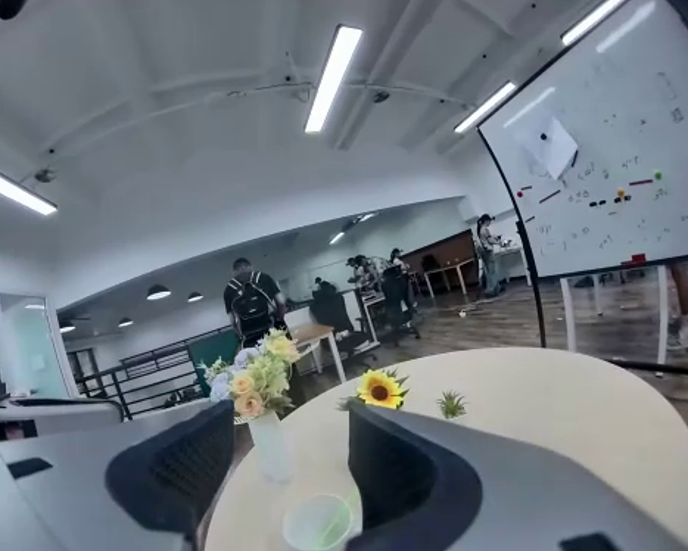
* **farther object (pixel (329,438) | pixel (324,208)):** pixel (324,208)
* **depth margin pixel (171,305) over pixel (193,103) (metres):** 2.3
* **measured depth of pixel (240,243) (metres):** 2.7
